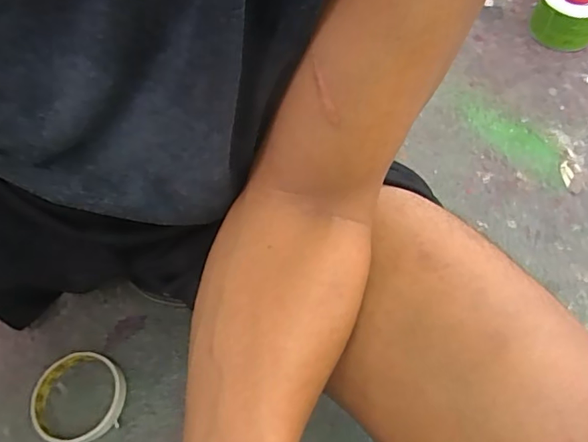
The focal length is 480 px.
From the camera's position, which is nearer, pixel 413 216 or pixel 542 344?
pixel 542 344

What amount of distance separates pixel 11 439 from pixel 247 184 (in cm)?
37.8

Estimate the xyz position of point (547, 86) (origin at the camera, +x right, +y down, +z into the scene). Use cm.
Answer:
(36.8, -19.5, 65.8)

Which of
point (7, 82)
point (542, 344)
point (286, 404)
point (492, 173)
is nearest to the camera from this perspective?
point (542, 344)

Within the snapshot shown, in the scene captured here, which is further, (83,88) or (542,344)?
(83,88)

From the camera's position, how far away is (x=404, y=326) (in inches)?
10.37

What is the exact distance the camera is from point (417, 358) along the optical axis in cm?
25.2

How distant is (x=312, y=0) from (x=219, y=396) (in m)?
0.201

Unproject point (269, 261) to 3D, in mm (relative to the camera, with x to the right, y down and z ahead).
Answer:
(-13, 23, 278)

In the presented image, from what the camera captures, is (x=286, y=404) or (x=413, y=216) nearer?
(x=286, y=404)

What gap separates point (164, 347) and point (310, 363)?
0.293 metres

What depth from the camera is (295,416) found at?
0.263 metres

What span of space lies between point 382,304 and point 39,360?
0.404 meters

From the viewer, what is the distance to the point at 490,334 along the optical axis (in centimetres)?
23.6

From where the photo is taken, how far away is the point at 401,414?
0.843 feet

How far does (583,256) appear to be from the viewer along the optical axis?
52.4cm

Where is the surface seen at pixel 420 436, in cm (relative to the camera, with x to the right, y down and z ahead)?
(6.8, 11.4, 24.7)

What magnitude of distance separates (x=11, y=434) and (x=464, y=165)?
1.880ft

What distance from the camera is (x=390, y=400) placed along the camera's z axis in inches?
10.34

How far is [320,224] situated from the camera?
0.919 feet

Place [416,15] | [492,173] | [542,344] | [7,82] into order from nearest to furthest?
[416,15], [542,344], [7,82], [492,173]

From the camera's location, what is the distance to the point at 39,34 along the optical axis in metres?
0.258
